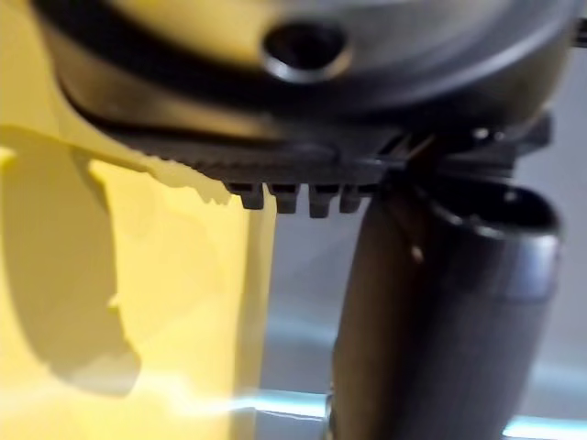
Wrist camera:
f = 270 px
Q1. Find the distance between the spot at pixel 29,98 and the camera. Give it in metres. Reply in plain English.
A1. Around 0.075 m.

Q2. Depth of the spot at pixel 75,379 from the viewer in metres? Reply in plain English.
A2. 0.110 m.

Q3. Which one is more distant from the lens: the spot at pixel 105,236 or the spot at pixel 180,223? Reply in plain English.
A3. the spot at pixel 180,223

Q4. Give the 3D distance separating the spot at pixel 508,177 and the spot at pixel 180,223. Give it in metres. Reply in plain English.
A4. My estimate is 0.159 m.

Q5. Can you measure the spot at pixel 29,98 to the spot at pixel 155,379 in metres? Reply in plain English.
A5. ~0.149 m

Q6. At what distance from the camera does the spot at pixel 155,379 appear in metres? Reply in plain English.
A6. Around 0.162 m.

Q7. Estimate depth: the spot at pixel 156,246. Give it in metres. Reply in plain English.
A7. Roughly 0.145 m.

Q8. How far from the camera would you say the spot at pixel 508,177 is in metres? Reply in plain English.
A8. 0.051 m from the camera.

